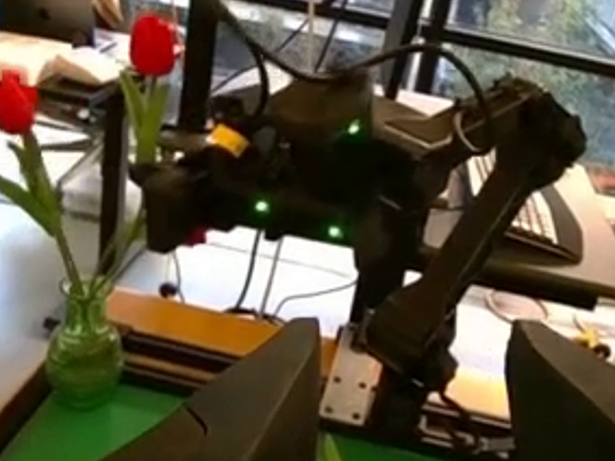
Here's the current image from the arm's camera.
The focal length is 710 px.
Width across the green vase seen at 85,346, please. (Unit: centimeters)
7.0cm
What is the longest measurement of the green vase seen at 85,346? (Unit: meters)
0.128m
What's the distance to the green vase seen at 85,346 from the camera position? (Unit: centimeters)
68.7cm
